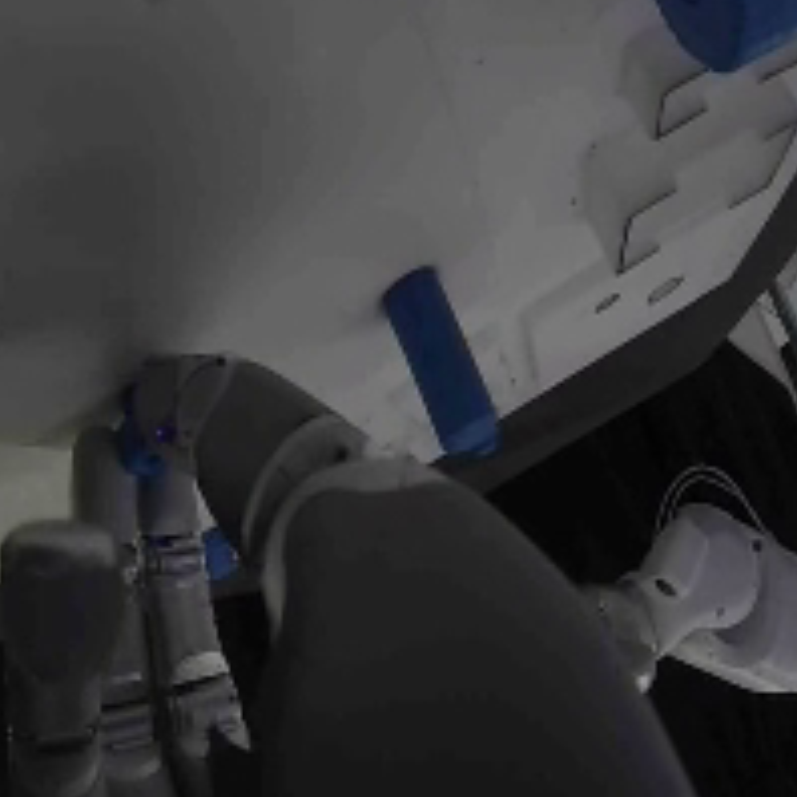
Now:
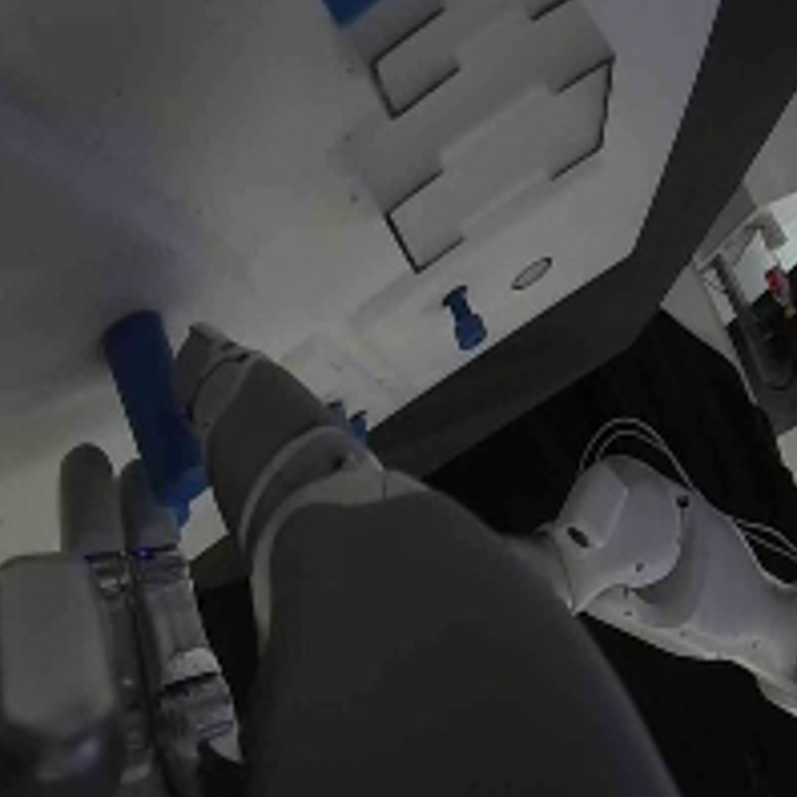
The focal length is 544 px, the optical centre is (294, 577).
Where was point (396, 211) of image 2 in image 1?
[636, 217]
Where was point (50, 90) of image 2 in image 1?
[444, 41]
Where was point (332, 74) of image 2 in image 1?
[605, 92]
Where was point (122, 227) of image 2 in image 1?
[446, 185]
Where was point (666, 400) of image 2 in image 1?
[722, 426]
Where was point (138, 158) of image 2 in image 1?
[466, 127]
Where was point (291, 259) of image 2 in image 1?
[513, 249]
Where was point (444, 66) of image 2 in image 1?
[696, 106]
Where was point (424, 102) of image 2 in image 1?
[677, 132]
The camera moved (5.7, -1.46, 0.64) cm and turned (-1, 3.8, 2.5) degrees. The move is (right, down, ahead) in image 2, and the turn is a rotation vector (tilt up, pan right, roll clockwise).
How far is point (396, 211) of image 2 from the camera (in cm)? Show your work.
Match in image 1: (636, 217)
Lens distortion: too large to triangulate
Depth by eye ≈ 11.9 cm
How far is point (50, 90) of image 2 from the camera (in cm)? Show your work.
Match in image 1: (444, 41)
Lens distortion: too large to triangulate
Depth by eye ≈ 6.9 cm
